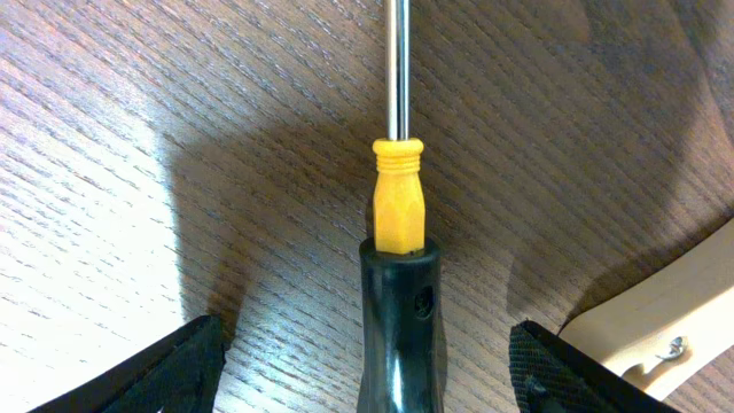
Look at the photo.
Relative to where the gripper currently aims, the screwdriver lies one centimetre to the right and three centimetres up.
